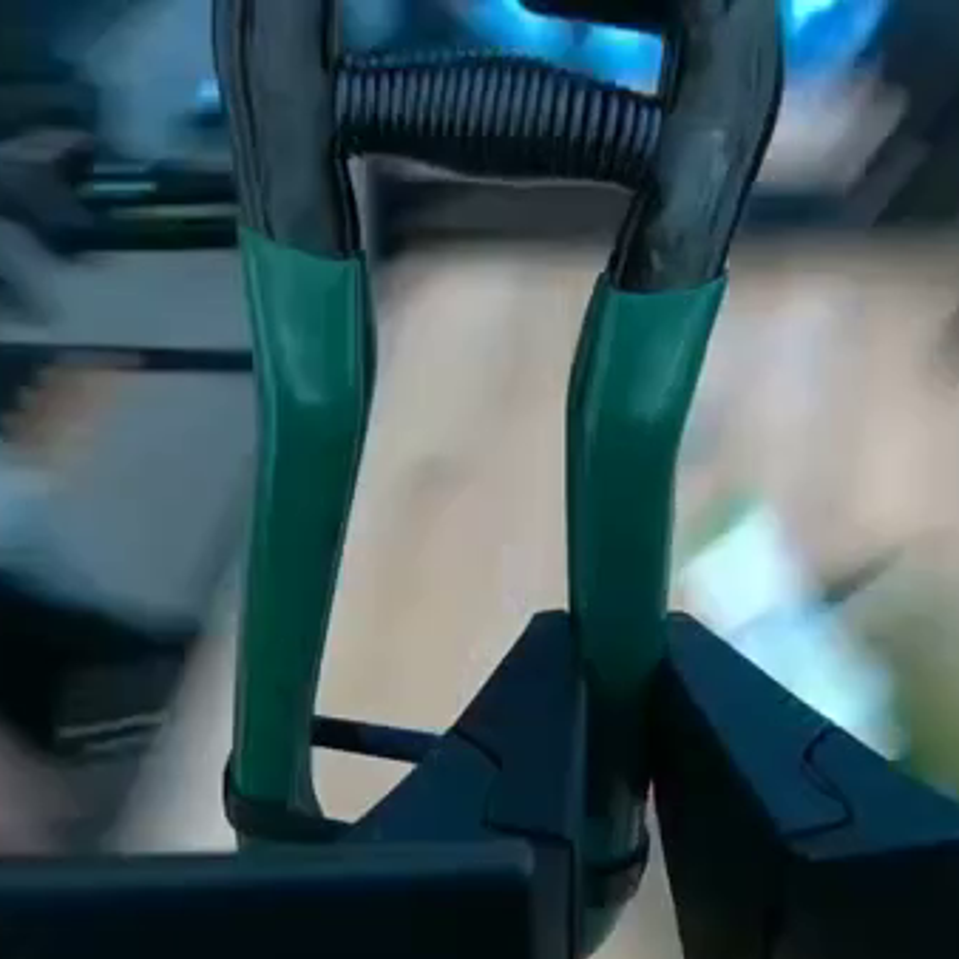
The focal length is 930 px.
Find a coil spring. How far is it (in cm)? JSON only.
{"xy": [486, 114], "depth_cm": 7.7}
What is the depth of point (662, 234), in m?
0.079
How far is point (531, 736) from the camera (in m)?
0.075
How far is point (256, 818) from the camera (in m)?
0.101
